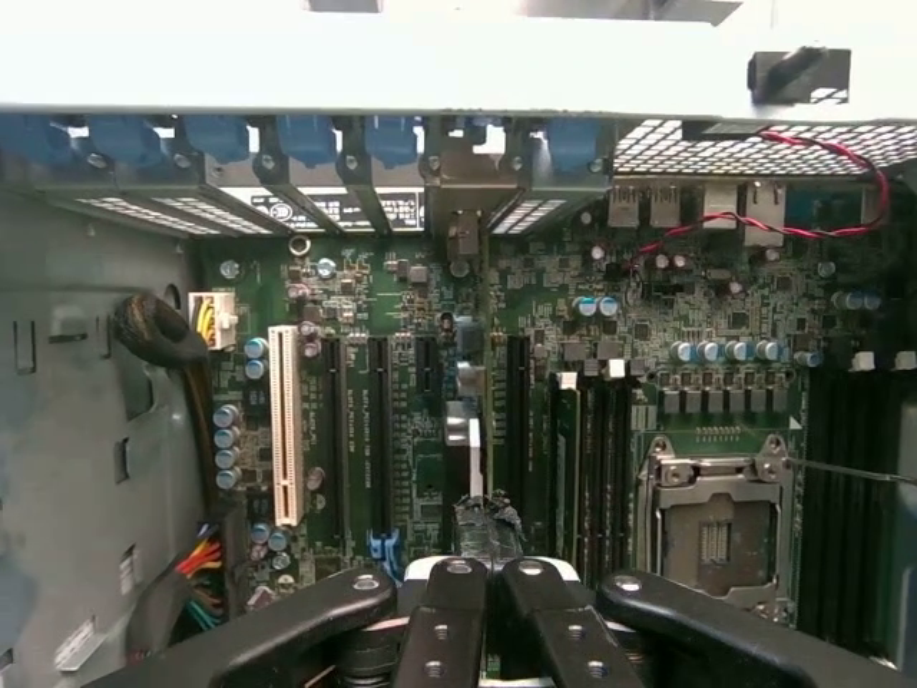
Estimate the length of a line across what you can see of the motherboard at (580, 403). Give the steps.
Actual span ≈ 27.2 cm
Edges: (214, 385), (805, 415)
Span in the image = √((805 − 214)² + (415 − 385)²) = 592 px
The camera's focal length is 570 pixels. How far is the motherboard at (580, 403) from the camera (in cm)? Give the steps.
Distance = focal length × actual span / span in the image = 570 × 27.2 / 592 = 26.2 cm
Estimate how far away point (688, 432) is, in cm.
26.2
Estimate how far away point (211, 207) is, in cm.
16.9
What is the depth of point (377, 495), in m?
0.25
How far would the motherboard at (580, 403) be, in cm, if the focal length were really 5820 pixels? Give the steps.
Distance = focal length × actual span / span in the image = 5820 × 27.2 / 592 = 267.4 cm
